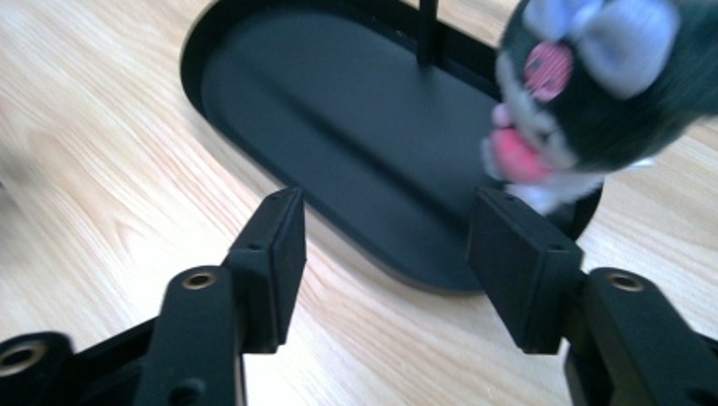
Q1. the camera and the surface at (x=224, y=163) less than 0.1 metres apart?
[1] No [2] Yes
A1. 1

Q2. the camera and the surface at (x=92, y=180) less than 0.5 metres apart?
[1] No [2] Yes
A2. 2

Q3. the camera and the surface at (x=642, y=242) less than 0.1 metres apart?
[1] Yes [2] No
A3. 2

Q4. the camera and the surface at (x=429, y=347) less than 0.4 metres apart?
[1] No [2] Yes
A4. 2

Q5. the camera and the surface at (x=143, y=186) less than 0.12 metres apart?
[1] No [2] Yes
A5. 1

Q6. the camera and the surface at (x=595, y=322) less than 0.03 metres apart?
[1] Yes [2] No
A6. 2

